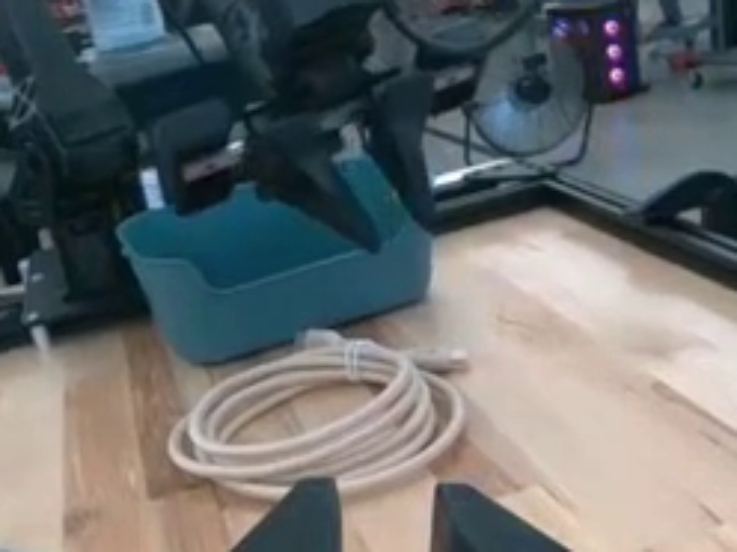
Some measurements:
- the point at (69,120) depth estimate: 67.6 cm.
- depth to the point at (292,138): 48.2 cm.
- distance the point at (527,123) to the point at (640,135): 63.5 cm.
- the point at (408,96) depth estimate: 50.9 cm.
- the point at (527,123) minus the point at (319,375) depth: 376.7 cm.
- the point at (161,227) vs the point at (640,135) nearer: The point at (161,227).
